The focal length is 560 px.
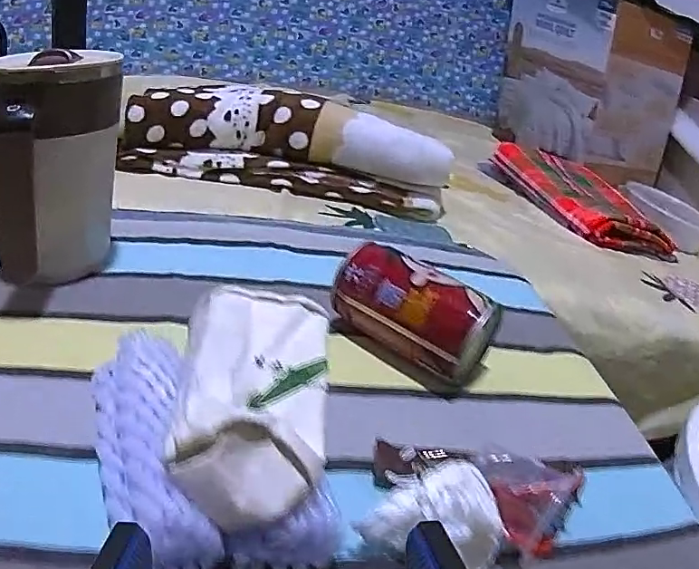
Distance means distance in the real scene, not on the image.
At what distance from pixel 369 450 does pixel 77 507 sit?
0.415 feet

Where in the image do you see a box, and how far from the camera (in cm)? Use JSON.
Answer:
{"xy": [597, 70], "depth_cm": 111.0}

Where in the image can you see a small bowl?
(674, 215)

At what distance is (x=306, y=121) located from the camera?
2.376 feet

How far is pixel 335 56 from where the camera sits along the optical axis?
1.364m

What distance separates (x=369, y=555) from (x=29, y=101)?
0.873 ft

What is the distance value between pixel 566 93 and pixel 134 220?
114.4 cm

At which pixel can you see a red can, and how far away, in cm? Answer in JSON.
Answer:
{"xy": [416, 310], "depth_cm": 28.4}

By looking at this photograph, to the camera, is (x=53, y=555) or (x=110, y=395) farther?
(x=110, y=395)

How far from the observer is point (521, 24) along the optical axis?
1.321 meters

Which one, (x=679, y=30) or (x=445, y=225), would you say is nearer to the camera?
(x=445, y=225)

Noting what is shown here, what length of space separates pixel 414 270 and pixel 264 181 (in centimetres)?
47.3

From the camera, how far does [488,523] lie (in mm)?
176

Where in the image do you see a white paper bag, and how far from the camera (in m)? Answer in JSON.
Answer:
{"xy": [253, 400], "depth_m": 0.174}

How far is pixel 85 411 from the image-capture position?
0.218 meters

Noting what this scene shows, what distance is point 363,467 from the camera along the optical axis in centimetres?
22.7

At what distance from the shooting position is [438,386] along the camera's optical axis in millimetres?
292

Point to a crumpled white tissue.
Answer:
(438,509)

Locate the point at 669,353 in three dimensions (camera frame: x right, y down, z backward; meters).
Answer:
(0.436, 0.073, -0.663)

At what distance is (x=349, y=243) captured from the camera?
432 millimetres

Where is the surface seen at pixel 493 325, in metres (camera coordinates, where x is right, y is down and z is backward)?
(0.079, 0.021, -0.296)

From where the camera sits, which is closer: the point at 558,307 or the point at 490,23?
the point at 558,307

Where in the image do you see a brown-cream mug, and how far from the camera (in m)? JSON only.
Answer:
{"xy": [53, 160], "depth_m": 0.261}
